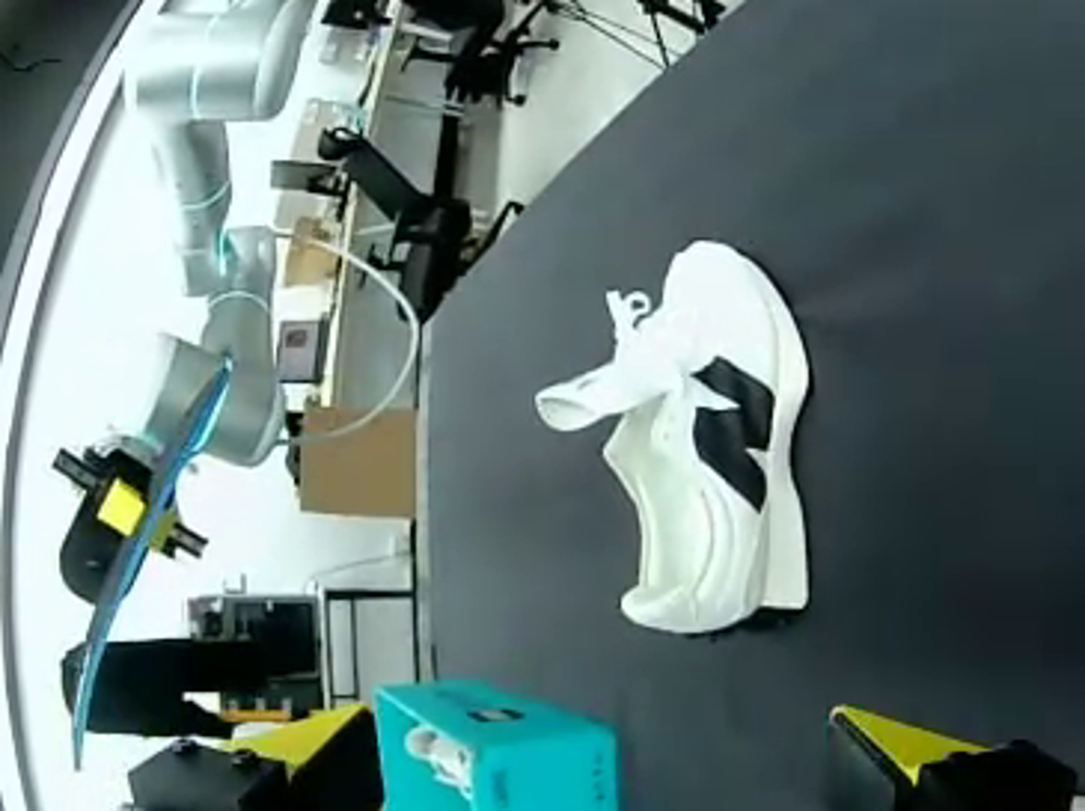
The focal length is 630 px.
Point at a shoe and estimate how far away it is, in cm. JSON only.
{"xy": [705, 378], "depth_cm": 41.5}
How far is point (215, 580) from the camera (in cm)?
278.0
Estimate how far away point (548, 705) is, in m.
0.708
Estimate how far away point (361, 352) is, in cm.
334.3
